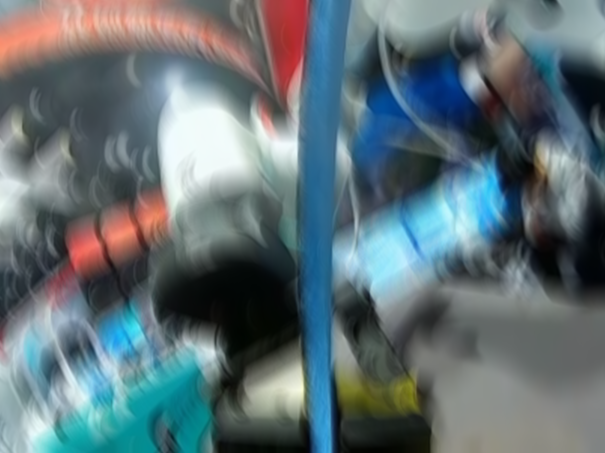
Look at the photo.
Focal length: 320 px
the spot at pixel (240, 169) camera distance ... 0.24 metres
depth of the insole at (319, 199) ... 0.07 metres
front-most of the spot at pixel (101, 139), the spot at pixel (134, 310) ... The spot at pixel (101, 139)
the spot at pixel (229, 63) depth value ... 4.74 metres
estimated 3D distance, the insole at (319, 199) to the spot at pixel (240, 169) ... 0.18 metres
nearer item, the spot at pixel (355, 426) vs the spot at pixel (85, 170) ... The spot at pixel (355, 426)
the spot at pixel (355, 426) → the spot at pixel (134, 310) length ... 6.93 metres
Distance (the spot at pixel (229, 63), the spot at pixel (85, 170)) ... 3.36 metres
